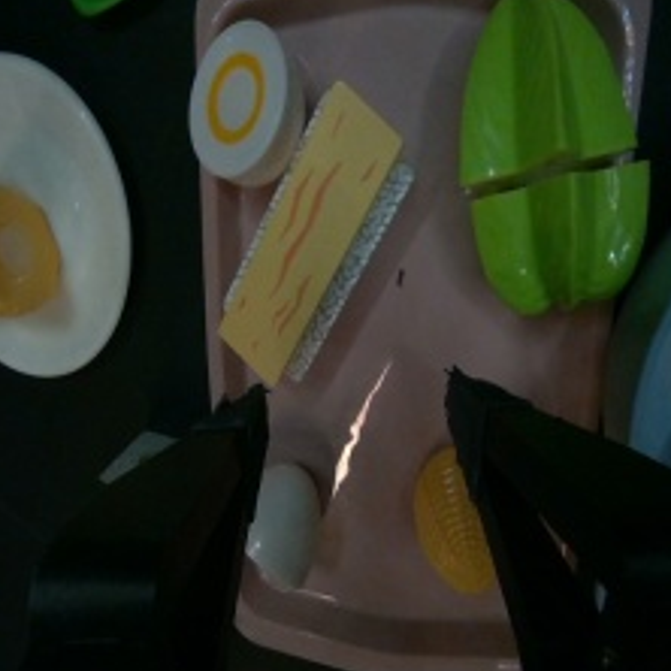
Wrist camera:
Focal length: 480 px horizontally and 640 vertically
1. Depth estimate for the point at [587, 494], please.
80 millimetres
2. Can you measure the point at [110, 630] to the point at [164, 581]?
9 millimetres
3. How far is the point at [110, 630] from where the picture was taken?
69 millimetres
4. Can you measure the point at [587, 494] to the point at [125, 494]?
82 millimetres
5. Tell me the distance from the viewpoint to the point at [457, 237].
193 millimetres
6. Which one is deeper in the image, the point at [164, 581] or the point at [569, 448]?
the point at [569, 448]
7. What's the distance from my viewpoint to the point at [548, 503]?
90 millimetres
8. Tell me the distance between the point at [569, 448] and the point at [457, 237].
110 millimetres
